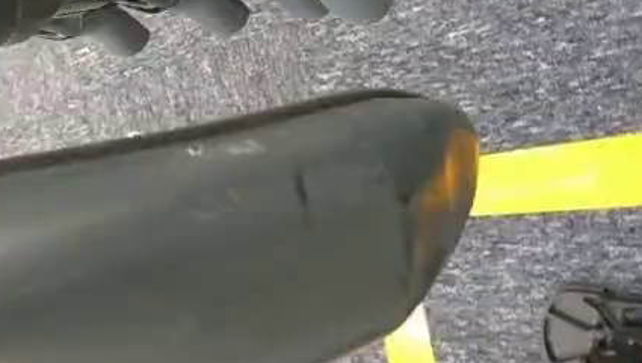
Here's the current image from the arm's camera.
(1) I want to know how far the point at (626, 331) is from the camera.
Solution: 21 in
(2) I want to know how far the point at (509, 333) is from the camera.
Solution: 24 in
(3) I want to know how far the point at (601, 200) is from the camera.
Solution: 21 in
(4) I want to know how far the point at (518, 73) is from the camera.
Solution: 21 in
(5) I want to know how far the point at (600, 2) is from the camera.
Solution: 20 in
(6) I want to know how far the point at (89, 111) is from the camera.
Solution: 35 in
